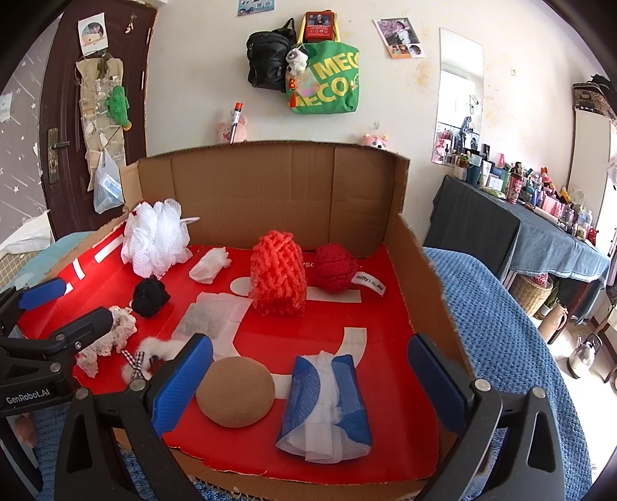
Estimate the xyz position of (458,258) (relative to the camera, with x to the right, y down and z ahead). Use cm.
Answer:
(23.7, -1.5, 32.0)

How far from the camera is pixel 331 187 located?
255 millimetres

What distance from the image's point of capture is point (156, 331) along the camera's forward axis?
17.6 centimetres

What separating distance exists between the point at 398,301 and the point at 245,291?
14.8 centimetres

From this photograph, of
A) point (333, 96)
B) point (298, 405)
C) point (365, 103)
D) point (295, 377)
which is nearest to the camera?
point (298, 405)

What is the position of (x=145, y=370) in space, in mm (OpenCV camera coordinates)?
(-118, 74, 129)

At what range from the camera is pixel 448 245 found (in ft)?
3.371

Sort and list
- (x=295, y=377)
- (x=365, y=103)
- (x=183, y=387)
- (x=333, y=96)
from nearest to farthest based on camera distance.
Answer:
(x=183, y=387) < (x=295, y=377) < (x=333, y=96) < (x=365, y=103)

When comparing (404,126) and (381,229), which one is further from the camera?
(404,126)

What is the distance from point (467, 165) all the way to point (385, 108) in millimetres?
517

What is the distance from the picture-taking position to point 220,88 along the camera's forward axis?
0.938 m

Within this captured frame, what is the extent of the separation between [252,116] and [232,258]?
109.5 cm

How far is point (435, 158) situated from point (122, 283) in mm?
1381

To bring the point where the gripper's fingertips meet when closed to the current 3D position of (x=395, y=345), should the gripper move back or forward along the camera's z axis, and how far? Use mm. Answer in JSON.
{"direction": "forward", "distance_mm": 41}

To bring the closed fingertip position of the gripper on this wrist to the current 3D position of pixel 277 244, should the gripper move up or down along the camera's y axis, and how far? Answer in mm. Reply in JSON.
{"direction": "up", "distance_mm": 57}

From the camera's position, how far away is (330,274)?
227 millimetres

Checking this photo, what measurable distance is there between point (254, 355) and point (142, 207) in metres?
0.220

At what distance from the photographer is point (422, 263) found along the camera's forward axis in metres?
0.158

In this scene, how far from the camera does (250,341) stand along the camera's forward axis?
0.182m

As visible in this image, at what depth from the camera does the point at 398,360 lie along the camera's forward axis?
158 millimetres

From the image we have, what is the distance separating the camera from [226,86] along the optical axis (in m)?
0.933

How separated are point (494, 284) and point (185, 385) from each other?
0.368 m

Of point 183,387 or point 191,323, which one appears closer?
point 183,387

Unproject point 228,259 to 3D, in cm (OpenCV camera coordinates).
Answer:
(-9.4, -1.0, 26.4)

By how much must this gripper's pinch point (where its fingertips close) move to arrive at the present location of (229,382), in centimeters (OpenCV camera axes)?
(-5.4, 4.0, 0.9)

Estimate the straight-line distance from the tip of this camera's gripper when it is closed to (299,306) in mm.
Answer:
67
